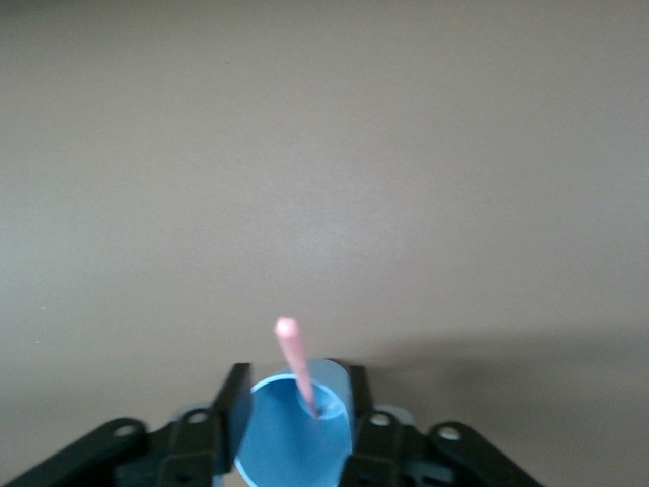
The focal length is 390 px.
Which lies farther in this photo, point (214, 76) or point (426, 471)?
point (214, 76)

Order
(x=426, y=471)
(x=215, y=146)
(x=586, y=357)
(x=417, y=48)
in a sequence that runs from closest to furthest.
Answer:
(x=426, y=471) → (x=586, y=357) → (x=417, y=48) → (x=215, y=146)

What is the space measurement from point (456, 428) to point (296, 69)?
340 millimetres

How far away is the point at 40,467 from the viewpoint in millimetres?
95

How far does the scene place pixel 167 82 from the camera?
0.388 metres

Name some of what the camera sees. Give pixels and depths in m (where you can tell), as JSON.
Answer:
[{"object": "thin pink chopstick", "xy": [297, 366]}, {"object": "cup", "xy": [295, 433], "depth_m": 0.278}]

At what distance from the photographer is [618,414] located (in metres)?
0.303

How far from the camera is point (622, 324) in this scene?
305mm

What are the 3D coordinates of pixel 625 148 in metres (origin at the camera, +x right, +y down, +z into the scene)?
(0.238, -0.077, 0.310)

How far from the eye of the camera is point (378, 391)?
33.8 cm

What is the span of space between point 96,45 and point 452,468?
487 millimetres

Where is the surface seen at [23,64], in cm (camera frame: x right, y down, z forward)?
(-32.7, -19.5, 42.0)

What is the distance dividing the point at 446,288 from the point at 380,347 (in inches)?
2.98

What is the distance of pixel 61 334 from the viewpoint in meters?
0.398

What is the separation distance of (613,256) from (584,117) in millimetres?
115

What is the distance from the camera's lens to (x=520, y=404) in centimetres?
31.7

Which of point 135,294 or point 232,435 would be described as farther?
point 135,294

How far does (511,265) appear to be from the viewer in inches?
12.69
